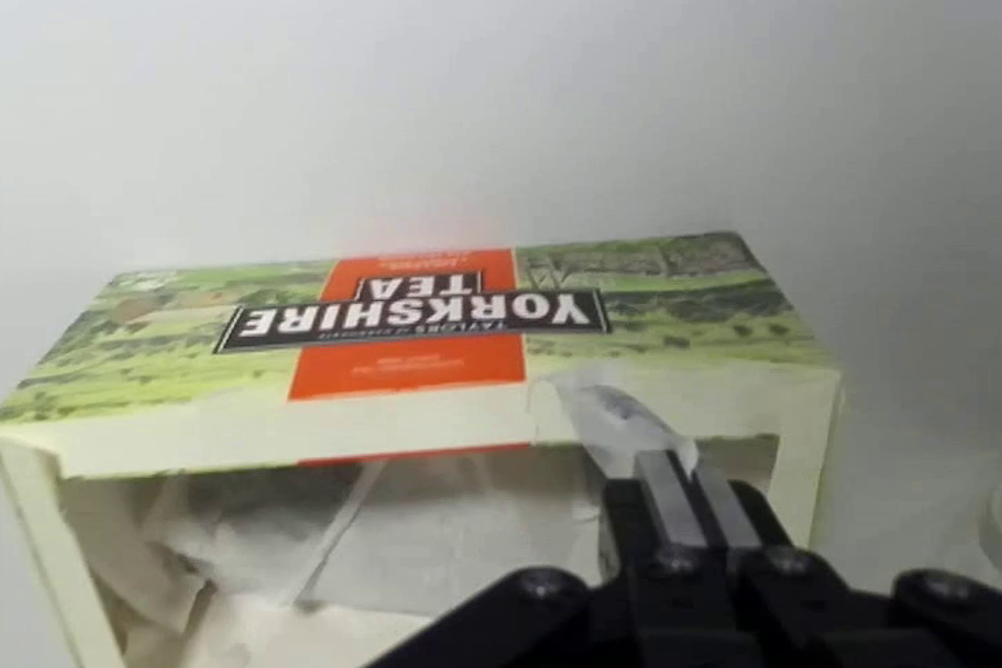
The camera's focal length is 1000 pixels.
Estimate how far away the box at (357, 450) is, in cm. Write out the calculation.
True span ≈ 25.1 cm
Edges: (43, 581), (770, 279)
Span in pixels = √((770 − 43)² + (581 − 279)²) = 787 px
Distance from the camera = focal length × true span / span in pixels = 1000 × 25.1 / 787 = 31.9 cm
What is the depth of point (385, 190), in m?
0.373
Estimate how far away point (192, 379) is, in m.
0.293
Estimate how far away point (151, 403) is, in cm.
28.3
